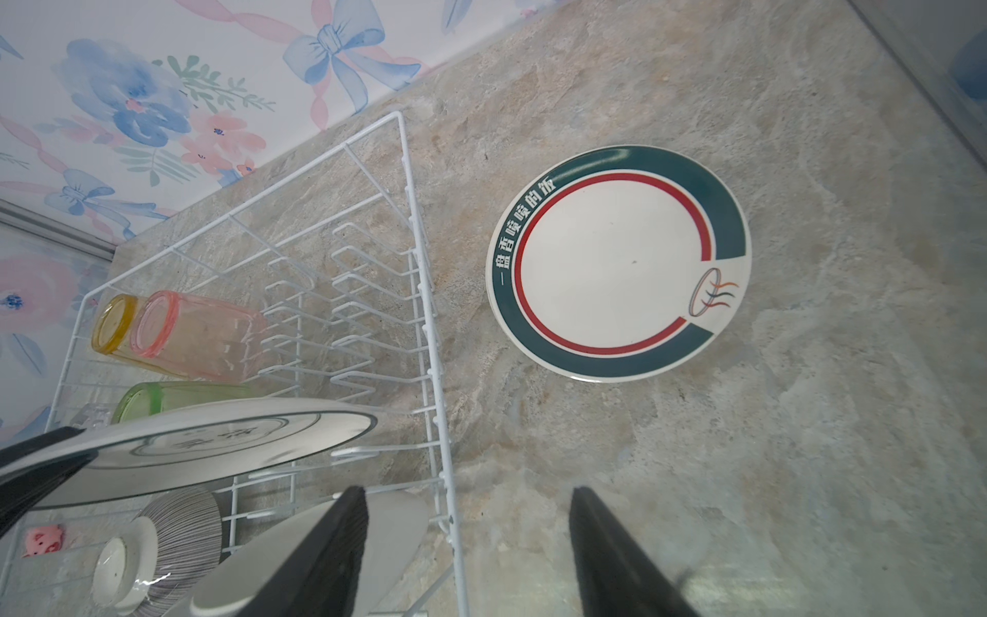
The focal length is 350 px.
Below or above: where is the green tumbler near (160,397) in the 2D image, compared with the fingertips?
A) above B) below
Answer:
A) above
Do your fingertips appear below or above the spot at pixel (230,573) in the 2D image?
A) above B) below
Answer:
A) above
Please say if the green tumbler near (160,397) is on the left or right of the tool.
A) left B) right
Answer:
A) left
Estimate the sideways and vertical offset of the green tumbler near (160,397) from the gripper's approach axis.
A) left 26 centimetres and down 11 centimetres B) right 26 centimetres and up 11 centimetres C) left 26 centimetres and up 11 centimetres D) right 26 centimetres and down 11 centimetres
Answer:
A) left 26 centimetres and down 11 centimetres
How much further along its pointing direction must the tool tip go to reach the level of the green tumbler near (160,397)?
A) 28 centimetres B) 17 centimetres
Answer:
B) 17 centimetres
